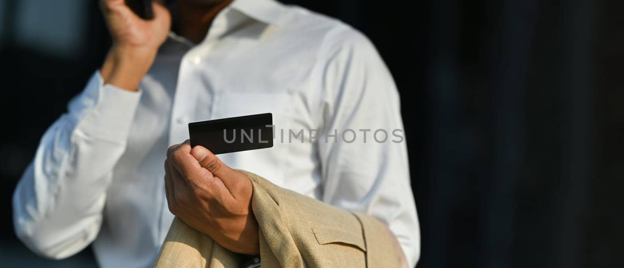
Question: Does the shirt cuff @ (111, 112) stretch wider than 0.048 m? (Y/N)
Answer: Y.

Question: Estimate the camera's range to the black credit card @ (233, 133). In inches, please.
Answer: 35.0 in.

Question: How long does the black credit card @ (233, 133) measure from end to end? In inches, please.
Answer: 3.2 in.

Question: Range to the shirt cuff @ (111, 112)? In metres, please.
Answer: 1.138 m.

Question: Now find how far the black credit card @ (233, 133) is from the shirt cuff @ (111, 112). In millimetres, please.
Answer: 306 mm.

